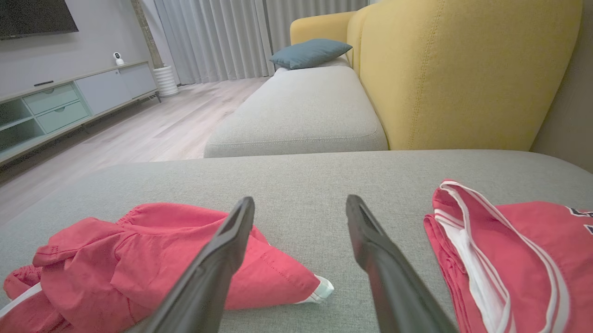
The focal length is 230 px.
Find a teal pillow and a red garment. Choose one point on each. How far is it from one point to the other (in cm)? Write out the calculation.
Teal pillow: at (309, 53), depth ≈ 153.4 cm
Red garment: at (112, 265), depth ≈ 22.0 cm
Offset in the image plane ≈ 100.8 cm
Depth offset = 153.4 − 22.0 = 131.4 cm
Total distance = √(offset in the image plane² + depth offset²) = √(100.8² + 131.4²) = 165.6 cm
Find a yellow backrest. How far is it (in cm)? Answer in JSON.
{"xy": [464, 58], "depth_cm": 42.6}
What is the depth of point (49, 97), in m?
1.684
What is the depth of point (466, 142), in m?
0.512
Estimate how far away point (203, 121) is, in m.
1.985
